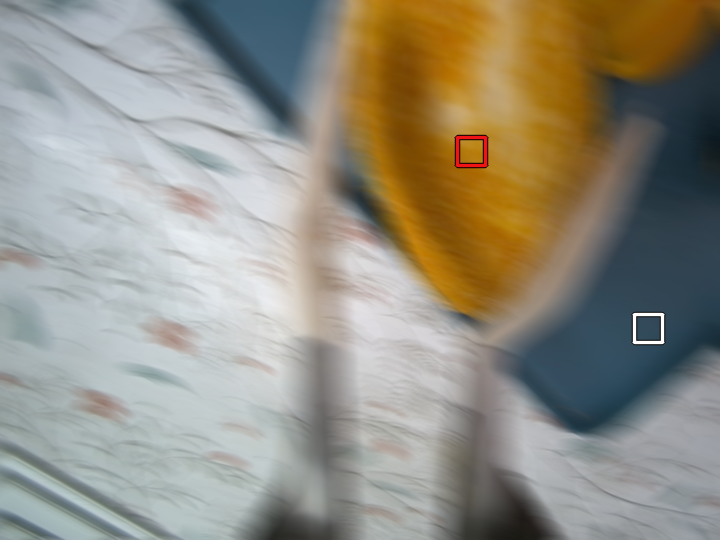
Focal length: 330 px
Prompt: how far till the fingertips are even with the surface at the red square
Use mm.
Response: Approximately 54 mm.

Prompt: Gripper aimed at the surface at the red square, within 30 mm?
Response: No.

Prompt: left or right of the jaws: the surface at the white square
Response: Right.

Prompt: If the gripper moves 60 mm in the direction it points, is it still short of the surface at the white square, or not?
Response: Yes.

